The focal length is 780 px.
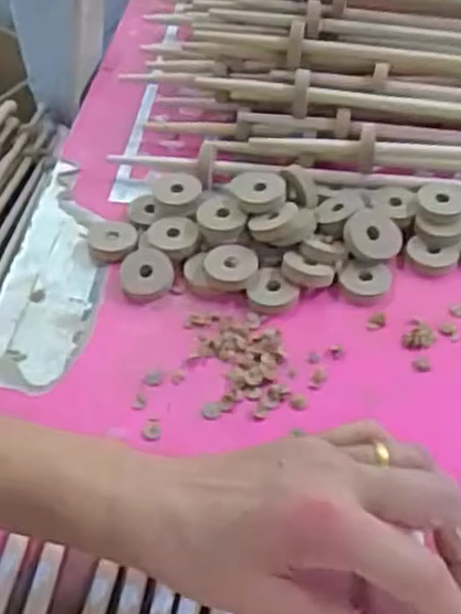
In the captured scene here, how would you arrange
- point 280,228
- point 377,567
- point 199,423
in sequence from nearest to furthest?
point 377,567 < point 199,423 < point 280,228

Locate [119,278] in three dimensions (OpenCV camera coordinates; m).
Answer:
(-0.073, -0.019, 0.517)

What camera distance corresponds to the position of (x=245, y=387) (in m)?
0.458

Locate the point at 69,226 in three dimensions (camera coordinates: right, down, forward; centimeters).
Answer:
(-11.6, -5.8, 55.8)

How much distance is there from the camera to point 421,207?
21.00 inches

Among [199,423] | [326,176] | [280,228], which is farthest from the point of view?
[326,176]

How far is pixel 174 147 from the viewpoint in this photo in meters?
0.624

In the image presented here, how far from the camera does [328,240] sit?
1.714 feet

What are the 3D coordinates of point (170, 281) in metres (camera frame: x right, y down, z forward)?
(-0.039, -0.017, 0.511)

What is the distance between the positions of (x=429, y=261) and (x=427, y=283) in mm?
18

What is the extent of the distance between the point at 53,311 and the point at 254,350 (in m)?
0.135

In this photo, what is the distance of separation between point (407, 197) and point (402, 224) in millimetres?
25

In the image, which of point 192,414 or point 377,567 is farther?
point 192,414

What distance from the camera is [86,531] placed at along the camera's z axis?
32.1 cm

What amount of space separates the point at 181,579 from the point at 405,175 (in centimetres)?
34.6

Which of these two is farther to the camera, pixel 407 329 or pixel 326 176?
pixel 326 176

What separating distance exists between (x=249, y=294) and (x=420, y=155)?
0.563 feet

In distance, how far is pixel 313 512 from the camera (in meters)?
0.302

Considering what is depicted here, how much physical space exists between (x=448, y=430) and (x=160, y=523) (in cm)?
19.3

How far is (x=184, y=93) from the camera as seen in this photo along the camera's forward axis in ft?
2.082

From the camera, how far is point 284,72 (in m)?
0.585

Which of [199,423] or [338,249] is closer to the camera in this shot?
[199,423]

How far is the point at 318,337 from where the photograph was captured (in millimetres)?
477
